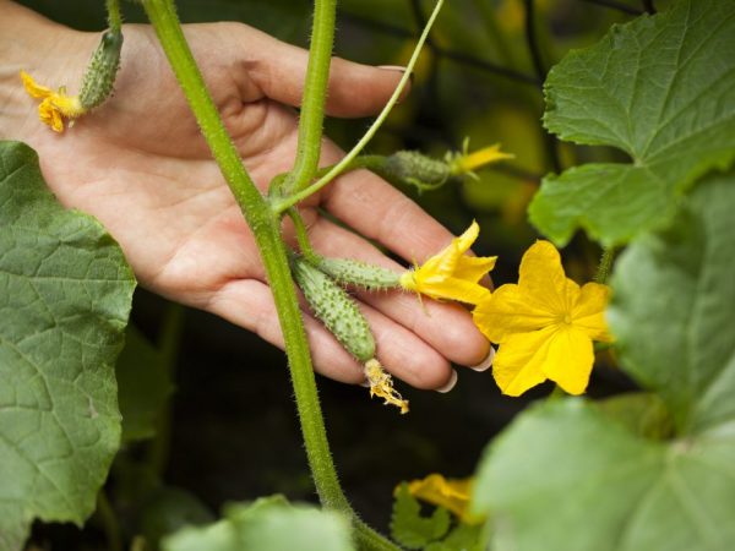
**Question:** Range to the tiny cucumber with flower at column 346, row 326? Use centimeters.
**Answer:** About 48.2 centimetres.

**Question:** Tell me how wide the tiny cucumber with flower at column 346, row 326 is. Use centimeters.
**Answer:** About 1.1 centimetres.

